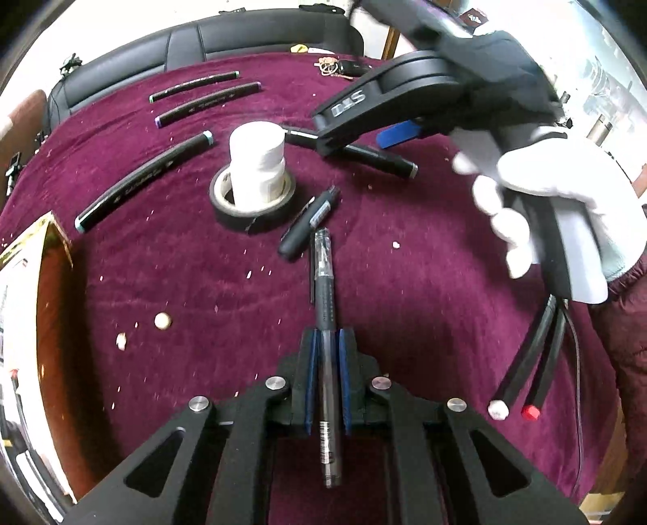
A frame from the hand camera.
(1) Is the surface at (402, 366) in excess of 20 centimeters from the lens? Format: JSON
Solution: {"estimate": false}
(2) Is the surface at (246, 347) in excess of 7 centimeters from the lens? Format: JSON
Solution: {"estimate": true}
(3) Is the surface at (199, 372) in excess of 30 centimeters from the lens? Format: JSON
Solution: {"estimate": false}
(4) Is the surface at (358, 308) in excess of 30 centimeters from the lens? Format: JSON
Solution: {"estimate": false}
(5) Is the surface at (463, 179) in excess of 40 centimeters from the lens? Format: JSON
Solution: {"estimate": false}
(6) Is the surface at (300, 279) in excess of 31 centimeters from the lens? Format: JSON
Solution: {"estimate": false}
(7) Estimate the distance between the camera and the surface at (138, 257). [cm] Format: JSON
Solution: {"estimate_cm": 13.2}
